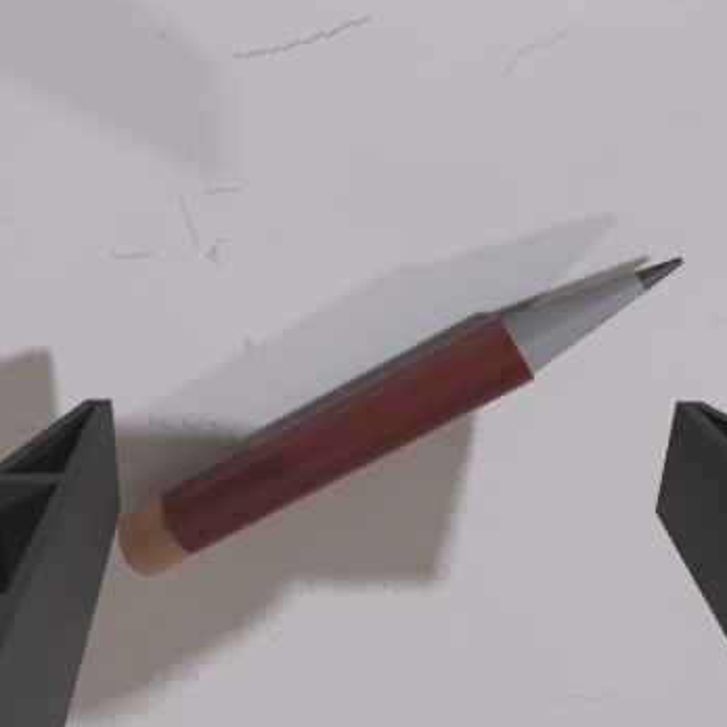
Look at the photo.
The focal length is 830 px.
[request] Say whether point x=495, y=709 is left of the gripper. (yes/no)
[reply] no
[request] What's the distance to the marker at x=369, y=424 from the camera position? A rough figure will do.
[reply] 146 mm
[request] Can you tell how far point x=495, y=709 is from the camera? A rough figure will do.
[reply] 185 mm
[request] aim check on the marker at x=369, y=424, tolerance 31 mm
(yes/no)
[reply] yes
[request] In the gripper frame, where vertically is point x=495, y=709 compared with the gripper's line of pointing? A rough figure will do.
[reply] down: 95 mm
